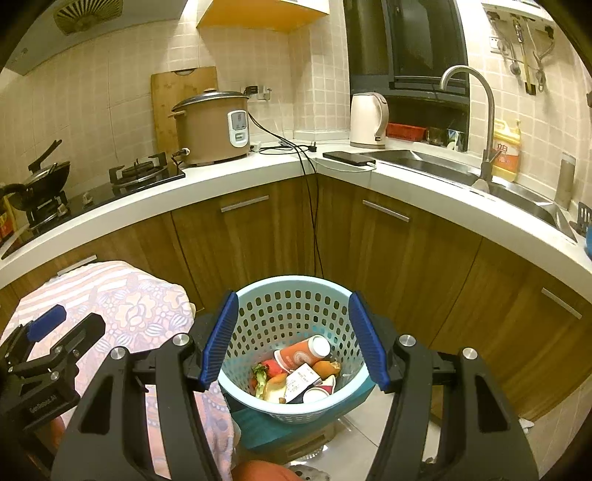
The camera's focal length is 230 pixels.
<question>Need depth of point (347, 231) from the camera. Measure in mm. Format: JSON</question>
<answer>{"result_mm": 671}</answer>
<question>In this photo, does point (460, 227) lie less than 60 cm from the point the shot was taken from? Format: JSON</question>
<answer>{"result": true}</answer>
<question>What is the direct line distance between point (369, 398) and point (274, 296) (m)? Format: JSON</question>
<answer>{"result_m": 0.695}</answer>
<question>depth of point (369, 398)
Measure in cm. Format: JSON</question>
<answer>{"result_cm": 73.1}</answer>
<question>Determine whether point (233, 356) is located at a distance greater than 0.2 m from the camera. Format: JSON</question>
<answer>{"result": true}</answer>
